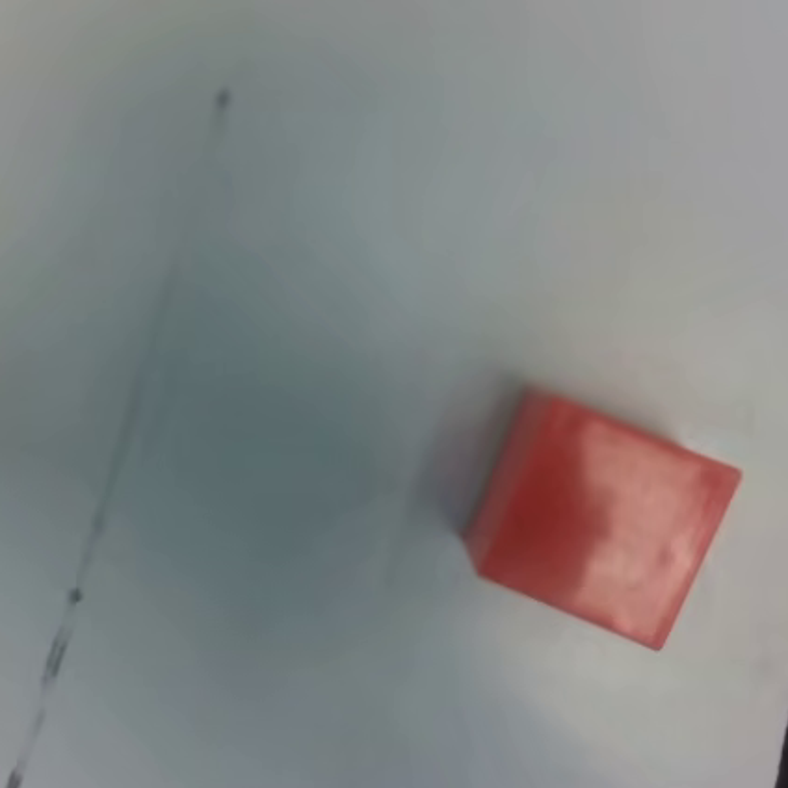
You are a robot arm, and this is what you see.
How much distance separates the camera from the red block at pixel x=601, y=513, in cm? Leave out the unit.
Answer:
24.2
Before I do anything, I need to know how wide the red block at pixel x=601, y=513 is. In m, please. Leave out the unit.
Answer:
0.049
